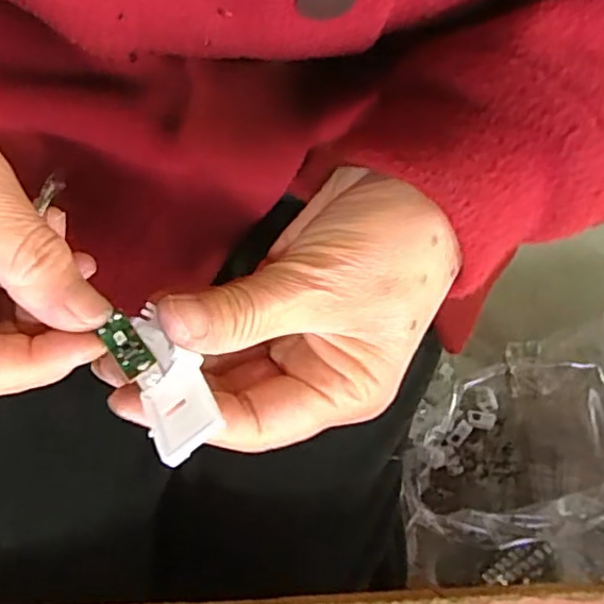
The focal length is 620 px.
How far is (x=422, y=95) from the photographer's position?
22.6 cm

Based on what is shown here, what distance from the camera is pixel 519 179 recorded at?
0.212 m

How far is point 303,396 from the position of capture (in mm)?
200

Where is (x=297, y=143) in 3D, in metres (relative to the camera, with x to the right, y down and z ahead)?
(-0.006, -0.078, 0.309)

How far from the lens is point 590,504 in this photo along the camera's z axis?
65.9 centimetres

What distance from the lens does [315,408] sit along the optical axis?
0.201 meters

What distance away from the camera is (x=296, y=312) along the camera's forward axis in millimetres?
197

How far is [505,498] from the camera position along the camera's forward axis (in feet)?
2.452

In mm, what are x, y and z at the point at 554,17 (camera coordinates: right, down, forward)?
(76, -90, 218)

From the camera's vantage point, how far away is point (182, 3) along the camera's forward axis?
225 mm

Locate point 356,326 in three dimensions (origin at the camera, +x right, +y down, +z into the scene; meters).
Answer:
(0.015, 0.008, 0.202)

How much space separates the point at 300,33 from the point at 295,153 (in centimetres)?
8.8

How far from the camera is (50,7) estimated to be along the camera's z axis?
0.680 ft
